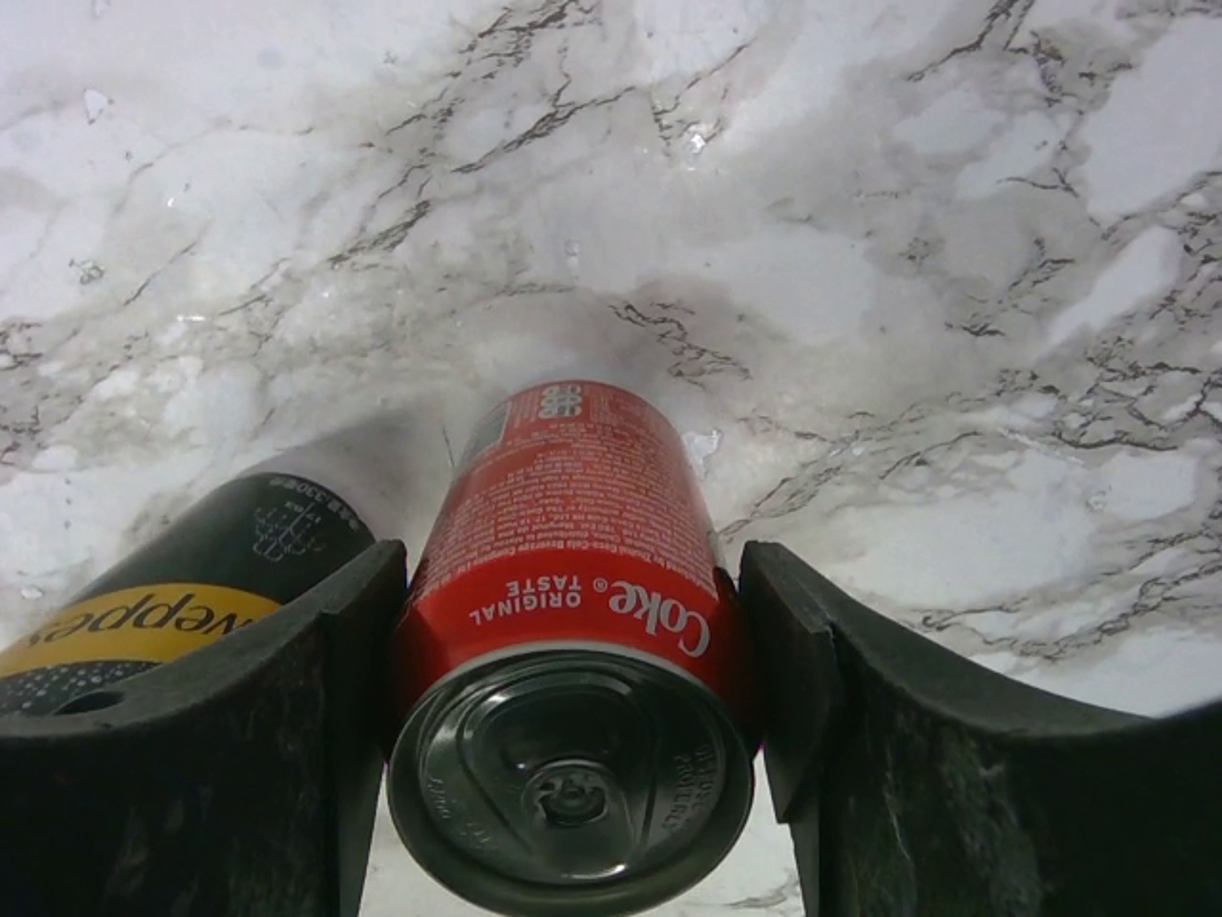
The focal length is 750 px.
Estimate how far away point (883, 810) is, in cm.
7.5
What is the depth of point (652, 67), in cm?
18.0
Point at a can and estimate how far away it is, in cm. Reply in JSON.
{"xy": [575, 725], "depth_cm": 10.6}
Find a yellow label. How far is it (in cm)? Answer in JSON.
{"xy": [159, 621], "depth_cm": 14.1}
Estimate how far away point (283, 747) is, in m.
0.084
